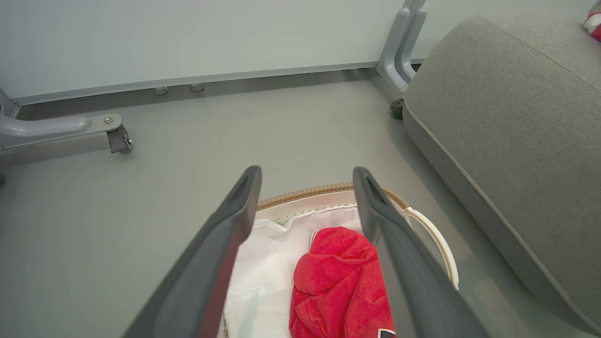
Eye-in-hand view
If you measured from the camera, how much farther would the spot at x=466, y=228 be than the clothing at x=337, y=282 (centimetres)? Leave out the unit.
20.0

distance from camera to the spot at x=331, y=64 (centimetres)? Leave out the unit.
67.0

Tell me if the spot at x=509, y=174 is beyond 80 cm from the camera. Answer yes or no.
no

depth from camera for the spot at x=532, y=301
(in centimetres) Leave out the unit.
42.2

